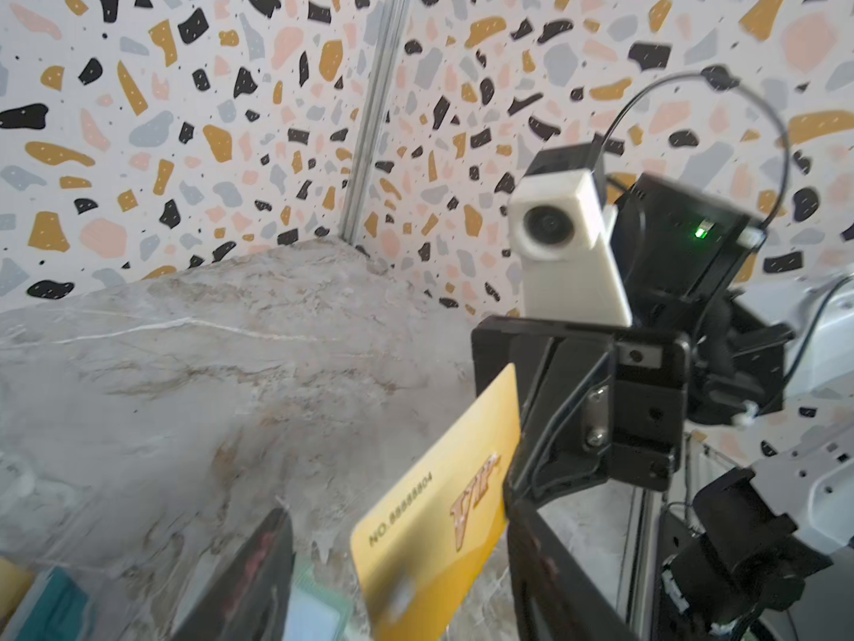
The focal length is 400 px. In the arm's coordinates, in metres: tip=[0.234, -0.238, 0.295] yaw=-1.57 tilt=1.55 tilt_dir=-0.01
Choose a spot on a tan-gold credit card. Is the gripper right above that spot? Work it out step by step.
Tan-gold credit card: pixel (424, 543)
Where the gripper would land: (394, 535)
Offset right in the image ≈ 0.011 m
Offset up in the image ≈ 0.007 m
Image right, in the arm's axes = (cos(yaw), sin(yaw)) = (cos(-1.57), sin(-1.57)) = (0.001, -1.000)
Image up, in the arm's axes = (-sin(yaw), cos(yaw)) = (1.000, 0.001)
Move = offset right × image right + offset up × image up = 0.011 × (0.001, -1.000) + 0.007 × (1.000, 0.001) = (0.007, -0.011) m
New position = tip + move = (0.234, -0.238) + (0.007, -0.011) = (0.241, -0.249) m
Distance to move = √(0.007² + (-0.011)²) = 0.013 m
Lined up (within 0.02 m)? 0.013 < 0.02, so yes
